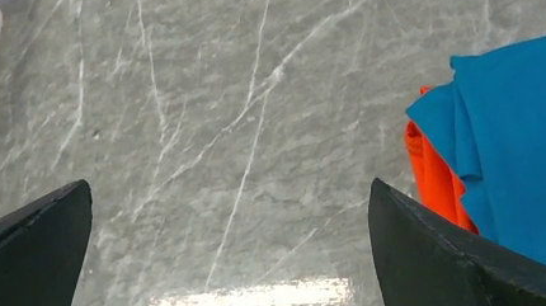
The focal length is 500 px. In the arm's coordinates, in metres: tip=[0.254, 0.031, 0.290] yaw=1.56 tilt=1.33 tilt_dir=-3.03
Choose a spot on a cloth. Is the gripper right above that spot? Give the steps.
Cloth: pixel (535, 123)
Where the gripper would land: (404, 296)
Offset right in the image ≈ 0.108 m
Offset up in the image ≈ 0.094 m
Image right, in the arm's axes = (cos(yaw), sin(yaw)) = (cos(1.56), sin(1.56)) = (0.011, 1.000)
Image up, in the arm's axes = (-sin(yaw), cos(yaw)) = (-1.000, 0.011)
Move = offset right · image right + offset up · image up = 0.108 · (0.011, 1.000) + 0.094 · (-1.000, 0.011) = (-0.093, 0.109) m
Target = tip + move = (0.254, 0.031) + (-0.093, 0.109) = (0.161, 0.140) m
Length of the move = √((-0.093)² + 0.109²) = 0.143 m
Lined up (within 0.02 m)? 0.143 ≥ 0.02, so no
